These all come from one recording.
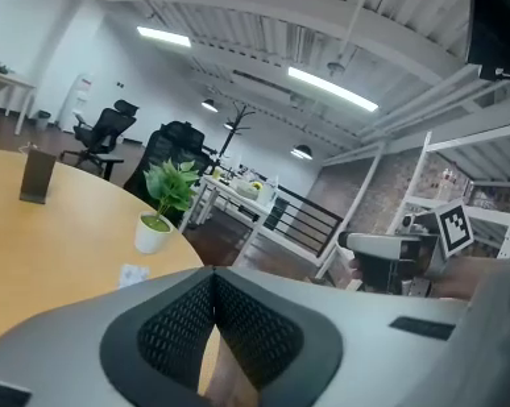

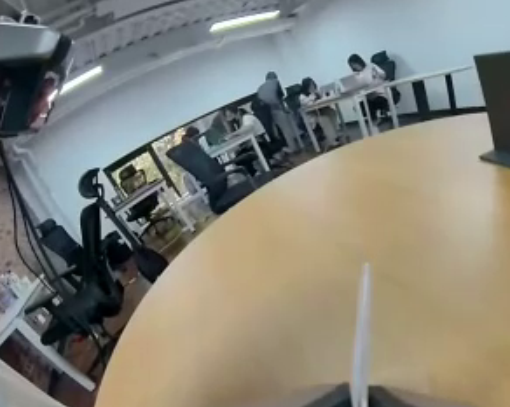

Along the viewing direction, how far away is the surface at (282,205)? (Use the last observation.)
0.53 meters

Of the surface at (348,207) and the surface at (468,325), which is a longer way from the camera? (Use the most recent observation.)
the surface at (348,207)

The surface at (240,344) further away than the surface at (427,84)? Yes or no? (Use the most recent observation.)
no

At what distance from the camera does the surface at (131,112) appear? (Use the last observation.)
5.12 meters

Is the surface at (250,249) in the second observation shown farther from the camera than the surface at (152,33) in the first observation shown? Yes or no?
no

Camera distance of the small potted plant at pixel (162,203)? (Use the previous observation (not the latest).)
0.54 meters

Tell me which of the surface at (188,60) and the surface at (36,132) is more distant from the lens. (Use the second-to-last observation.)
the surface at (188,60)

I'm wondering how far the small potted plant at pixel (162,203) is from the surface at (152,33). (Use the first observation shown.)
3.64 meters

